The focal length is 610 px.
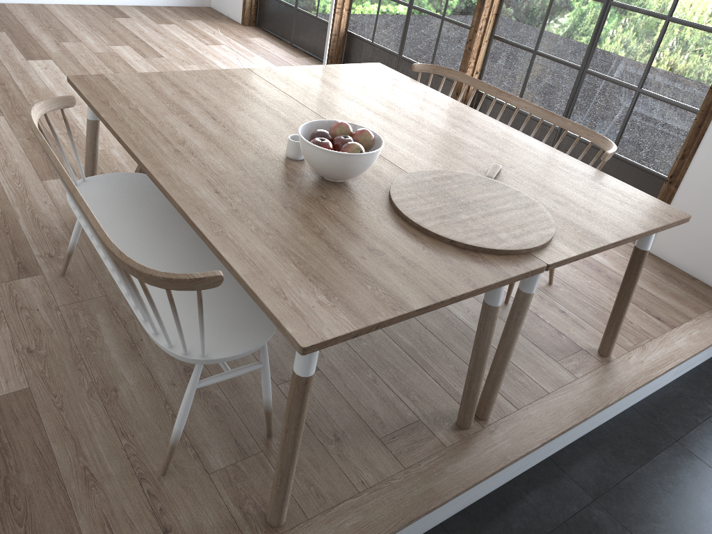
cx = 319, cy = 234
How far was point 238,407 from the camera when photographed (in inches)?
88.7

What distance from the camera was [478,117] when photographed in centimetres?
317

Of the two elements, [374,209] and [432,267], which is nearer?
[432,267]

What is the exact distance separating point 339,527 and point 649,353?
1826 mm

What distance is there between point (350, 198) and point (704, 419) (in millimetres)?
1980

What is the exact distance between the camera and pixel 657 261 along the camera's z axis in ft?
12.2

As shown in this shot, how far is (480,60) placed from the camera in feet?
15.5

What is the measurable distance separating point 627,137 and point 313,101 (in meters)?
2.20

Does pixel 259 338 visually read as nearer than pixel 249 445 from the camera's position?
Yes

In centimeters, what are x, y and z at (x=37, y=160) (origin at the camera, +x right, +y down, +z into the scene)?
(-170, -44, 367)

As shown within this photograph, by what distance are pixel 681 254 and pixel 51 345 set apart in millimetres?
3435

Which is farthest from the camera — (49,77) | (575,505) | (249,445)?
(49,77)

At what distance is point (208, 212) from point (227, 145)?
1.78ft

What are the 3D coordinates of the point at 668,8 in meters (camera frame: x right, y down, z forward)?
(2.03, -1.32, 3.59)

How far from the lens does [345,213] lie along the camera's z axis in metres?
2.06

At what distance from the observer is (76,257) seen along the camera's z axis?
2898 mm

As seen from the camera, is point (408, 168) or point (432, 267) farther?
point (408, 168)

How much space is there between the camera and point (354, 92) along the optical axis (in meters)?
3.23

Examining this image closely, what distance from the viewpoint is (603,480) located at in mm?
2379

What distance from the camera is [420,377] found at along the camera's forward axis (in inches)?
99.6

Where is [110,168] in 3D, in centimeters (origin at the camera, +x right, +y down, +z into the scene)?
(-128, -40, 372)

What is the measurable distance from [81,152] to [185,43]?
290 cm

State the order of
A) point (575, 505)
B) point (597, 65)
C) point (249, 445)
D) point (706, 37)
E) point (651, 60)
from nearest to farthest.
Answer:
point (249, 445) → point (575, 505) → point (706, 37) → point (651, 60) → point (597, 65)
